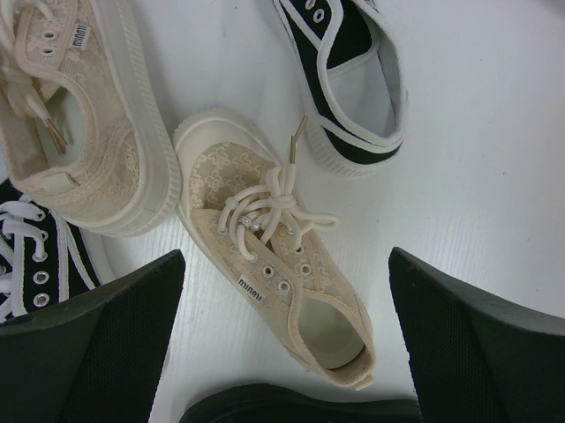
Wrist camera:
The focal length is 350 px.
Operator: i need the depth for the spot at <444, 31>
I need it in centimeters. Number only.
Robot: 32.5
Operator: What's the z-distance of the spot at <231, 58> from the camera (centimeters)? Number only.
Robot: 30.2
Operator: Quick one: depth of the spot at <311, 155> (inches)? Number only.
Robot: 12.5
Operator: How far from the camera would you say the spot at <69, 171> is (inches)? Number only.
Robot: 7.0
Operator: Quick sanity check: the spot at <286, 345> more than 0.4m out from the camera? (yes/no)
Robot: no
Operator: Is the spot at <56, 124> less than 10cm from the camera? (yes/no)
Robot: no
